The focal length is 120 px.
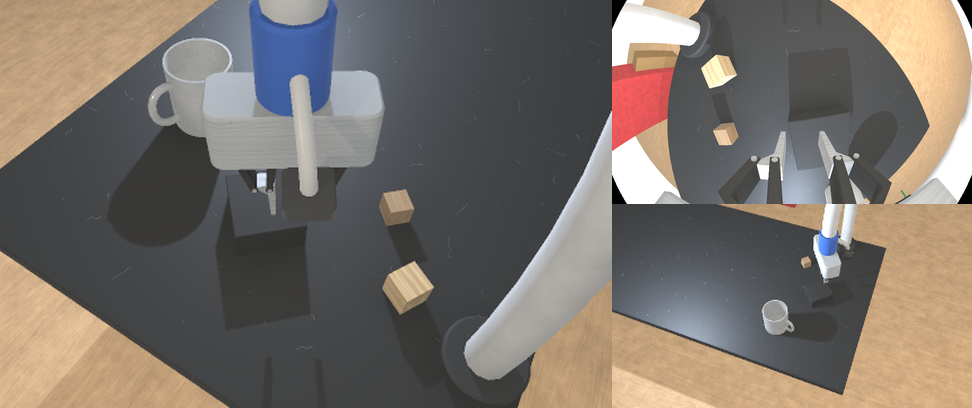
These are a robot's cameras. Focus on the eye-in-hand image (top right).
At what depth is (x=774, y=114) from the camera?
0.191 meters

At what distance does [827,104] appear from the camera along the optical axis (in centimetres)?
18.4

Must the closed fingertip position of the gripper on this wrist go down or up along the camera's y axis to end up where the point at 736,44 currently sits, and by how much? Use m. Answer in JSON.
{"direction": "up", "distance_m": 0.131}

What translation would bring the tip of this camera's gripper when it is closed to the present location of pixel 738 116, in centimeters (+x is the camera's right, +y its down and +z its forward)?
(-10.4, -1.3, 7.2)

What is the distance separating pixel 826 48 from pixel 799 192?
12.63 inches

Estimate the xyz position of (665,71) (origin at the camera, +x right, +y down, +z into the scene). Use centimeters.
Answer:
(-123.3, -30.0, 68.5)

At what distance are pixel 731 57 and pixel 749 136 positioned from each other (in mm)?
142

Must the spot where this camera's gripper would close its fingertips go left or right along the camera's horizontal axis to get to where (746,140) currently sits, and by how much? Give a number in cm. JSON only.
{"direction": "left", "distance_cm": 9.5}

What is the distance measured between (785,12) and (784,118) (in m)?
0.169

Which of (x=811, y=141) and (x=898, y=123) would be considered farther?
(x=898, y=123)

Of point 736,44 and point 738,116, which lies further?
point 738,116

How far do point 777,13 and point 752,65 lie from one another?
92mm

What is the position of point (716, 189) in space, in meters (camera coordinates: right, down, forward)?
(-0.256, 0.295, 0.273)

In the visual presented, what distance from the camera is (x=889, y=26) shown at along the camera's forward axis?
694mm

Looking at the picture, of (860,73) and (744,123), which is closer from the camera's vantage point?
(860,73)

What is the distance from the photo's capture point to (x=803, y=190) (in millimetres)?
241

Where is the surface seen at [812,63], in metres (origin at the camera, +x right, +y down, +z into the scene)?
(0.030, -0.056, 0.169)

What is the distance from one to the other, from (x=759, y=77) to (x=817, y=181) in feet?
0.818

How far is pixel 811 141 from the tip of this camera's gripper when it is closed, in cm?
3.7

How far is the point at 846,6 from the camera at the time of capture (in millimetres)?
690

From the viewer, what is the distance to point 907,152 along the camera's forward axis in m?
0.209

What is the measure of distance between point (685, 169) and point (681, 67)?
1.163ft

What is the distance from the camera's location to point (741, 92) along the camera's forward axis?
184 millimetres

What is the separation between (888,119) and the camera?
186 millimetres

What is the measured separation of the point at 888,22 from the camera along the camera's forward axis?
2.239ft
